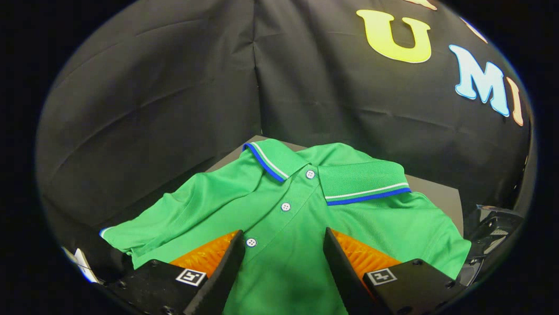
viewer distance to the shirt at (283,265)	11.6 cm
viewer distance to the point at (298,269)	11.1 cm
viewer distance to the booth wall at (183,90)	51.6 cm
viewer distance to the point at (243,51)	60.3 cm
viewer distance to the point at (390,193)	14.2 cm
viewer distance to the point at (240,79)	66.2 cm
